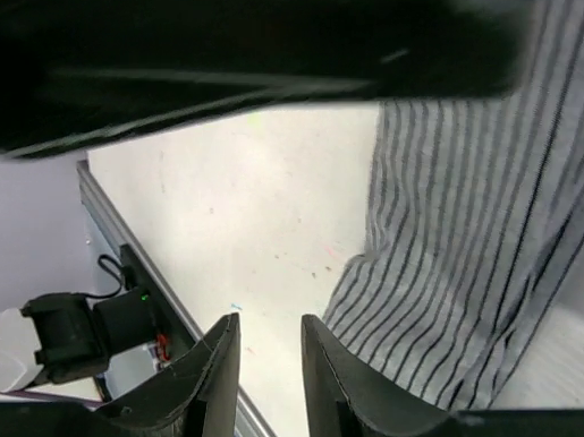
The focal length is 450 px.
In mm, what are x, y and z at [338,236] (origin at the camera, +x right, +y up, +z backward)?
(24, -9, -236)

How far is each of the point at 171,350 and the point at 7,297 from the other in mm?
418

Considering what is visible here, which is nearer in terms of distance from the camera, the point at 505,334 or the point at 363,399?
the point at 363,399

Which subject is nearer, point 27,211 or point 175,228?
point 175,228

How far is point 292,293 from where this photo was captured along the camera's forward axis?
0.289m

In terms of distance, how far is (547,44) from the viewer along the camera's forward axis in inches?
4.93

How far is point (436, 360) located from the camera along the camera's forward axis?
18.6 cm

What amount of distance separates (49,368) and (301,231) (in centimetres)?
29.9

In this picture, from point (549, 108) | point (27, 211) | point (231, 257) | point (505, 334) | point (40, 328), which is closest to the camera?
point (549, 108)

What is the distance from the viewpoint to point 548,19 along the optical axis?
0.123m

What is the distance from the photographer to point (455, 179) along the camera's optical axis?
16.2 cm

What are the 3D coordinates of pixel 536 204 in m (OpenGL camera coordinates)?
(0.076, 0.004, -0.141)

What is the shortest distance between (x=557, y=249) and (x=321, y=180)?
117mm

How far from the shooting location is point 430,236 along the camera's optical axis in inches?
6.99

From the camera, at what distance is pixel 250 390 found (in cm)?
39.1

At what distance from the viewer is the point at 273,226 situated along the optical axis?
0.284m

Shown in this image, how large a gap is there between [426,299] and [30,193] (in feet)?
2.185

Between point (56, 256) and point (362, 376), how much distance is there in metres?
0.787

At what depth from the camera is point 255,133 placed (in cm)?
27.0

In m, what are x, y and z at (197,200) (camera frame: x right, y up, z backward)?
(-0.077, 0.014, -0.364)

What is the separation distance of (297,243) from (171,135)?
16.8 centimetres

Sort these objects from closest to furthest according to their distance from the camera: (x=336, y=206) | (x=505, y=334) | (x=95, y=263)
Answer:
1. (x=505, y=334)
2. (x=336, y=206)
3. (x=95, y=263)

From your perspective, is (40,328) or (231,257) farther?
(40,328)
